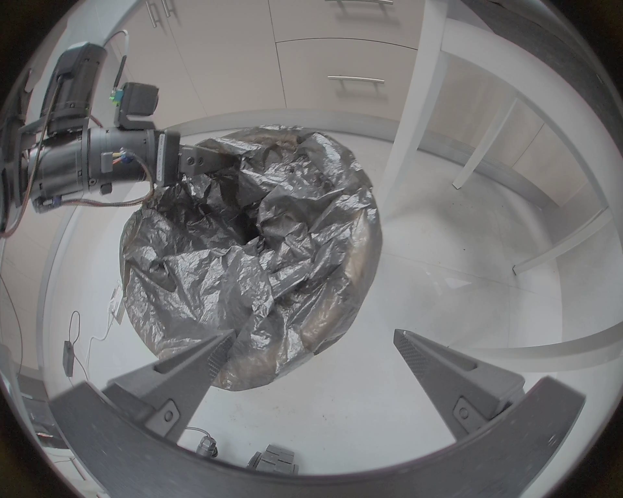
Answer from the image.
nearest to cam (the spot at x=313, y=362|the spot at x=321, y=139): The spot at x=321, y=139.
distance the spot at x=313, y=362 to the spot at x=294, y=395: 79 mm.
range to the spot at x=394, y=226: 389 mm.
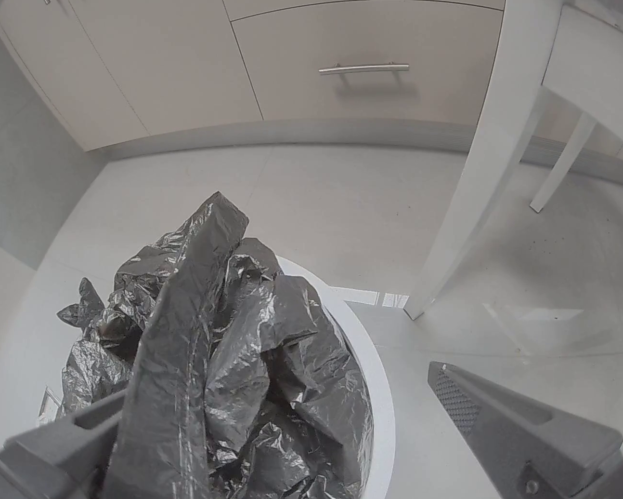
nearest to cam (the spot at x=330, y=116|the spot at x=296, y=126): The spot at x=330, y=116.
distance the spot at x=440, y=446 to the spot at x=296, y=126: 699 mm.
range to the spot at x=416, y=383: 322 mm.
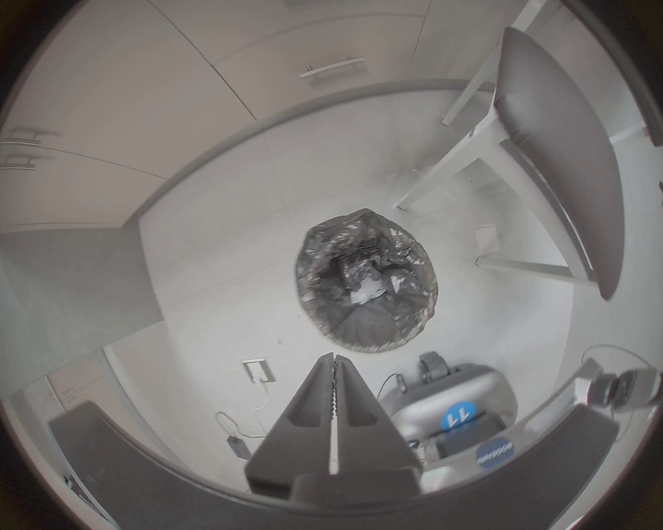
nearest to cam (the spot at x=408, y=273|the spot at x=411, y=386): The spot at x=408, y=273.
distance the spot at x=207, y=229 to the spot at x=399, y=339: 706 mm.
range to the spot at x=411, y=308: 325 mm.
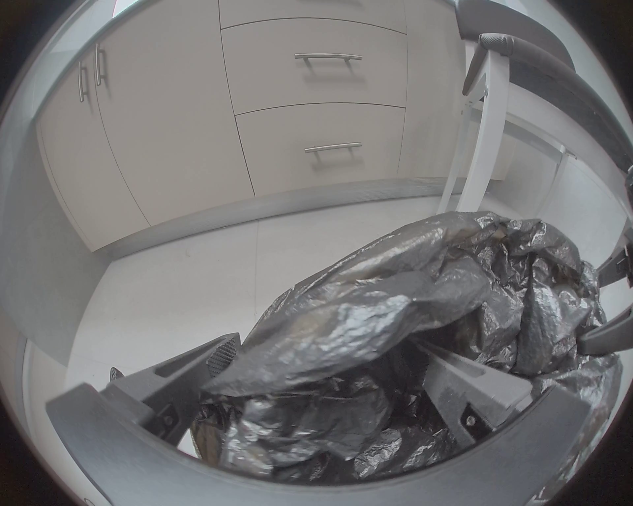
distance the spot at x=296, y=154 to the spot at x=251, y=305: 389 mm.
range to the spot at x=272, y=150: 388 mm.
